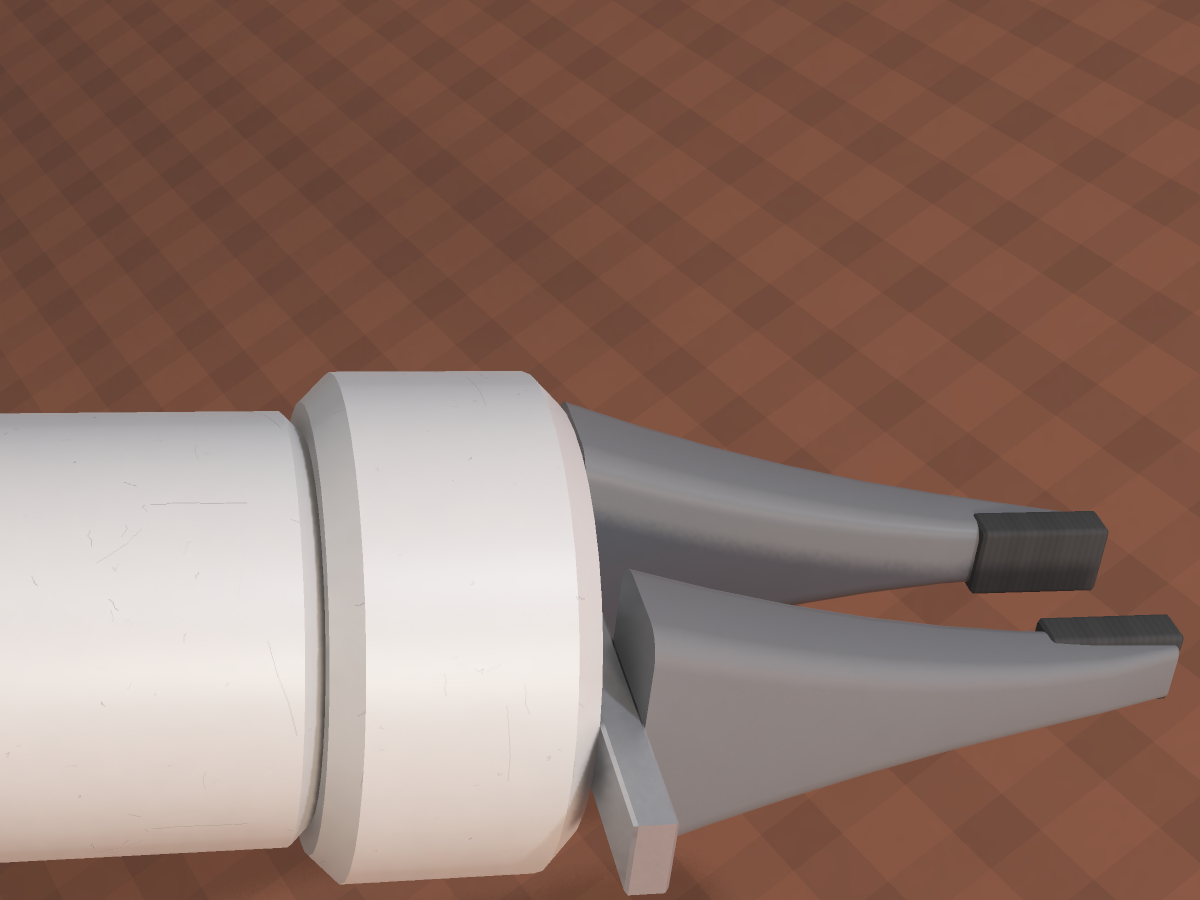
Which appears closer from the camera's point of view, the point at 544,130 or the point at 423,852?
the point at 423,852

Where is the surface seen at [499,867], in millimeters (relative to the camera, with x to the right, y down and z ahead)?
(-14, 58, 319)

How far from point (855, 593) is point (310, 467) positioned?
0.318ft

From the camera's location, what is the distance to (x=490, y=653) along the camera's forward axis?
0.297 metres

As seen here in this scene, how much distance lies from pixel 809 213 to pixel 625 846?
13.61 inches

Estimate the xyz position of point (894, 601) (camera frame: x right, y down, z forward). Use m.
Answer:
(0.065, 0.034, 0.508)

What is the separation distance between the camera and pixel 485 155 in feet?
2.283

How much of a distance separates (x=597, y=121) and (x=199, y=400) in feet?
0.473

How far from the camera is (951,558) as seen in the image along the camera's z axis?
36.3 centimetres

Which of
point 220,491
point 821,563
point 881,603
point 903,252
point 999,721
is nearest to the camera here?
point 220,491

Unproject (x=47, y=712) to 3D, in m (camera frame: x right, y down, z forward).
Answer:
(-0.070, 0.033, 0.290)

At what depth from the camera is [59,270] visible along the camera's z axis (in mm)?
743

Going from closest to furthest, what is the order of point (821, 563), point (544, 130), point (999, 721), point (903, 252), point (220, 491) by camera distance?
point (220, 491), point (999, 721), point (821, 563), point (903, 252), point (544, 130)

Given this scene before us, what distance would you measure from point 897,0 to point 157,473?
0.419 meters

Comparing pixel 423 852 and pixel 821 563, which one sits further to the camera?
pixel 821 563

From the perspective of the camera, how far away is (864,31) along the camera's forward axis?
66.7 centimetres

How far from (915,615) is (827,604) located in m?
0.022

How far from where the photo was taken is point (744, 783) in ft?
1.048

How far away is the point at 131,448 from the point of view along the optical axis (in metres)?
0.306

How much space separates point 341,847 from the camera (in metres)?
0.309

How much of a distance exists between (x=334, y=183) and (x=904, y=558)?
1.288 feet

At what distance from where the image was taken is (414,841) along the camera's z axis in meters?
0.307

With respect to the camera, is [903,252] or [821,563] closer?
[821,563]
